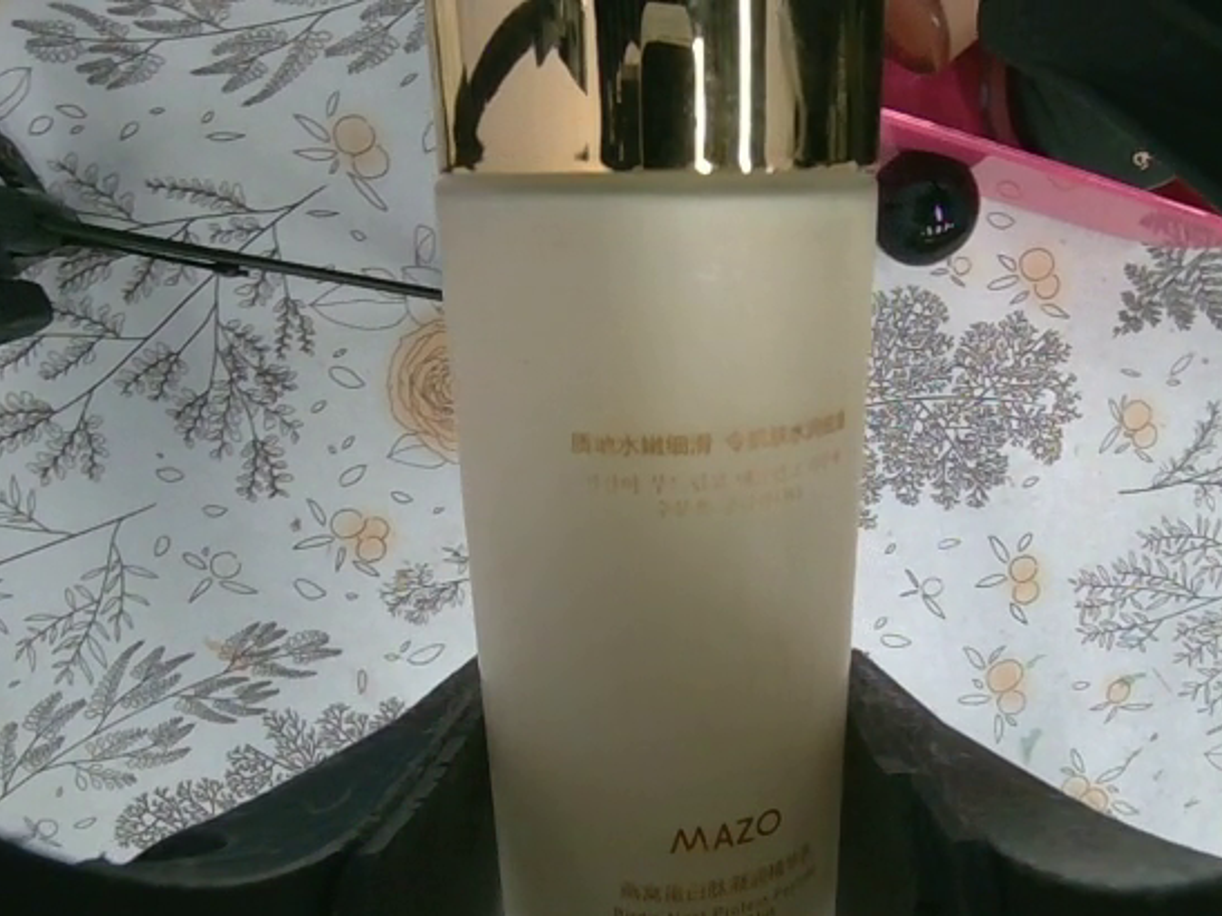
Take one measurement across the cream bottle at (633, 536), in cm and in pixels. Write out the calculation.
Real size ≈ 3.9 cm
Endpoints: (470, 536), (854, 536)
Size in pixels = 854 - 470 = 384 px
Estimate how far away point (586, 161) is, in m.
0.08
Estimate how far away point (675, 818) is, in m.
0.10
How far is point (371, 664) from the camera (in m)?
0.29
